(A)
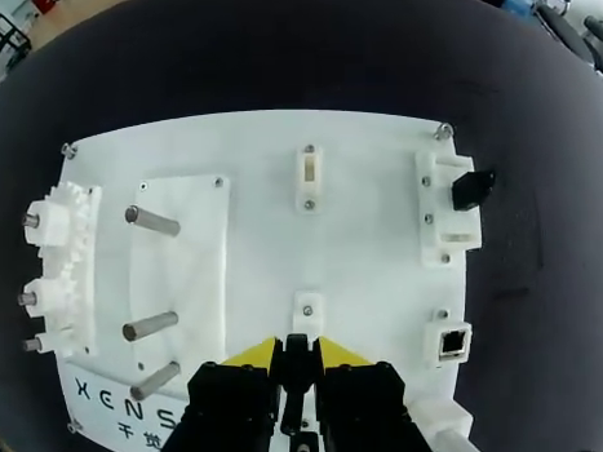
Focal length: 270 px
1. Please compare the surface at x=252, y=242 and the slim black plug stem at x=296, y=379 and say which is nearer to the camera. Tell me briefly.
The slim black plug stem at x=296, y=379 sits closer.
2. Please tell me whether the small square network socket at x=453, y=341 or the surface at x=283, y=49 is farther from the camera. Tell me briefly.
The surface at x=283, y=49 sits farther back.
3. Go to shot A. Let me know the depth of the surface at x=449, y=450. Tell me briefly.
Approximately 8.4 cm.
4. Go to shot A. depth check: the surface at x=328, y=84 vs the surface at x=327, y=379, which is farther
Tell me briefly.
The surface at x=328, y=84, it's more distant.
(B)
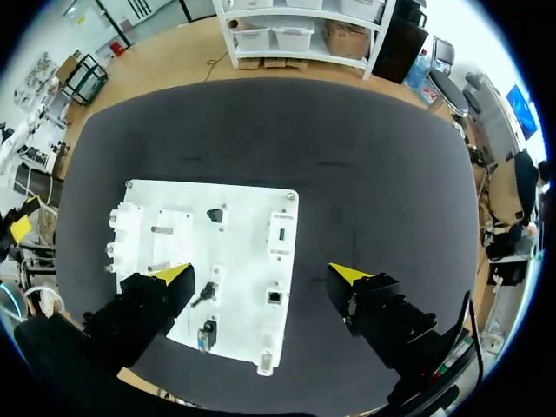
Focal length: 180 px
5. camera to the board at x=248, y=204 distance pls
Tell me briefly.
Roughly 23.8 cm from the viewpoint.
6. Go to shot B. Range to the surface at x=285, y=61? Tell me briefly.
109.7 cm.
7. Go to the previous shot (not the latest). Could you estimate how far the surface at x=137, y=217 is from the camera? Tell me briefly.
It's 10.1 cm away.
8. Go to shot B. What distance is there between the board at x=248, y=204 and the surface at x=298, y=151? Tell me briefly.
It comes to 10.5 cm.
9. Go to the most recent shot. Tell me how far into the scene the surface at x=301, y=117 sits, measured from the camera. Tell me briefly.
Roughly 26.8 cm from the viewpoint.
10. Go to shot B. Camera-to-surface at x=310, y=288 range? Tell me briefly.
21.7 cm or so.
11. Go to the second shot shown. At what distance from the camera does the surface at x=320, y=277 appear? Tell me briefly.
22.0 cm or so.
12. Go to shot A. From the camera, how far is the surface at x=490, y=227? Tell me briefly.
Close to 15.2 cm.
